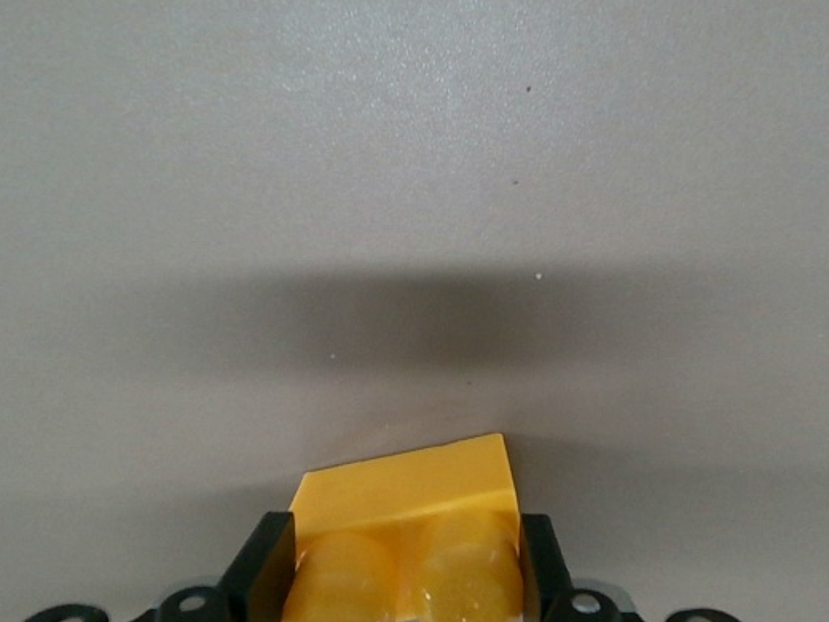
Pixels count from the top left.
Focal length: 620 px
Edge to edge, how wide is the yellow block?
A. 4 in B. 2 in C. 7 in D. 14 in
B
